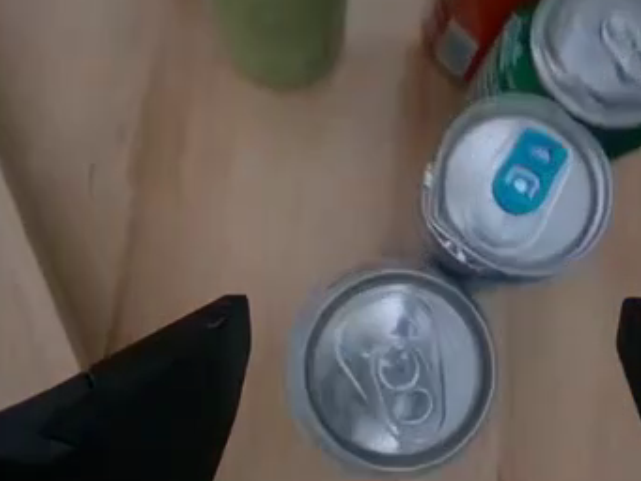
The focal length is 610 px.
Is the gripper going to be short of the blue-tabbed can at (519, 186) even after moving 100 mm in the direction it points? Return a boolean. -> False
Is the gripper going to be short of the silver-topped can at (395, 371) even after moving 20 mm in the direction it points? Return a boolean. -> True
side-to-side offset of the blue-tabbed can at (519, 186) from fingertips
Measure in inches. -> 1.0 in to the right to line up with the blue-tabbed can at (519, 186).
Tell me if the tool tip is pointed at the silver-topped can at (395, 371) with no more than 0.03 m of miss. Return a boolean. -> False
